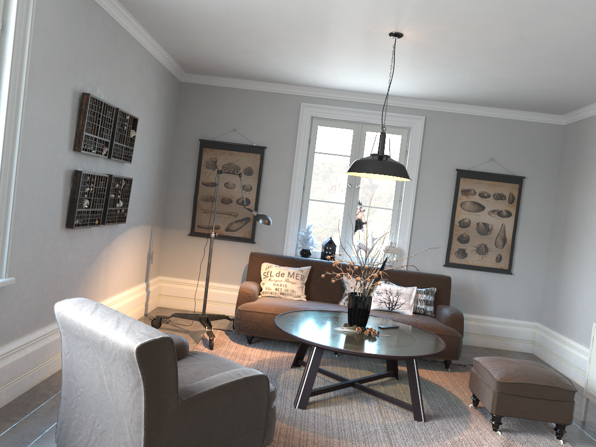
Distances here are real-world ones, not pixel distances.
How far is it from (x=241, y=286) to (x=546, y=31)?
329cm

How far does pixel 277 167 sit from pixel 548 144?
10.3 ft

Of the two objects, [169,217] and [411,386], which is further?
[169,217]

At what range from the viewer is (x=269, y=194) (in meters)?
6.04

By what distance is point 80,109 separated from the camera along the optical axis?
3.60m

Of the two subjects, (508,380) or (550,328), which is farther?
(550,328)

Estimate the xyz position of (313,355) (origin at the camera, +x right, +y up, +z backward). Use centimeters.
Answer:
(11, -94, -357)

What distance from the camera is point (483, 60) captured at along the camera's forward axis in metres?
4.25

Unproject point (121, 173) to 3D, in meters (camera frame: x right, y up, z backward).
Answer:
(-1.56, 0.41, -4.55)

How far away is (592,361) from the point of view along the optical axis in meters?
3.89

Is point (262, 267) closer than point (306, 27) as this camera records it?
No

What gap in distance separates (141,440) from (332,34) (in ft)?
10.5

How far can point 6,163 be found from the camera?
9.29ft

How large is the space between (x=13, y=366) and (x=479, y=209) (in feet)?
15.9

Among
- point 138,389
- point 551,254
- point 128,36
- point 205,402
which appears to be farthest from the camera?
point 551,254

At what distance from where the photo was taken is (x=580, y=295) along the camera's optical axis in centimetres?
515

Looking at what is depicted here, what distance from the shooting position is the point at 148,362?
79.9 inches

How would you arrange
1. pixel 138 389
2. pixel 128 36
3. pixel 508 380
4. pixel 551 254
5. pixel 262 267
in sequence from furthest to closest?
pixel 551 254 → pixel 262 267 → pixel 128 36 → pixel 508 380 → pixel 138 389

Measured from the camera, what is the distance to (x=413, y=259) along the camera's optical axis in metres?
6.01

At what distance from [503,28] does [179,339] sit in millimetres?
2928

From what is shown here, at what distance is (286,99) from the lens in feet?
19.7

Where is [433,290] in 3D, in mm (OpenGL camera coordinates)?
(1384, -716, -5279)

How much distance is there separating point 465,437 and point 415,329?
100 cm
